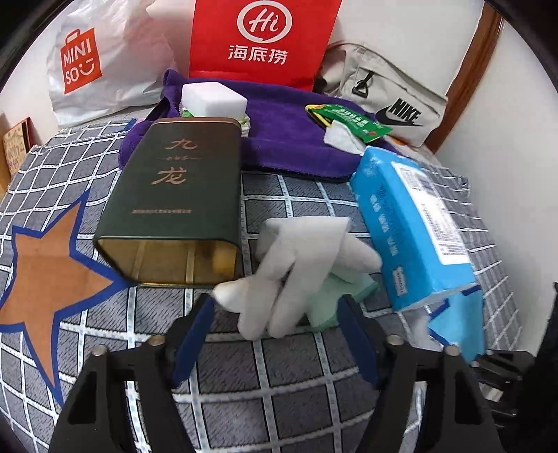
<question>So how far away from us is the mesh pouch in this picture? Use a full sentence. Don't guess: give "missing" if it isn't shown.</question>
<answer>missing</answer>
<question>Is there a dark green tin in view?</question>
<answer>yes</answer>
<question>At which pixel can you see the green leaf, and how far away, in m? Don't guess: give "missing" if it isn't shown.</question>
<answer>missing</answer>
<question>Need depth of the blue tissue pack from the camera. Use a full sentence. Don't guess: give "missing" if it isn't shown.</question>
<answer>The camera sees the blue tissue pack at a depth of 0.141 m.</answer>
<question>Judge whether the white glove lies more than 0.2 m away from the camera. Don't guess: give "missing" if it isn't shown.</question>
<answer>no</answer>
<question>Give a pixel on a grey checked cover, and its distance along the optical axis in m. Don't guess: give "missing" if it isn't shown.</question>
<answer>[296, 366], 0.123 m</answer>
<question>Along the viewing direction, how far away is the spot at [390, 195]? Use a full sentence.</question>
<answer>The spot at [390, 195] sits 0.164 m from the camera.</answer>
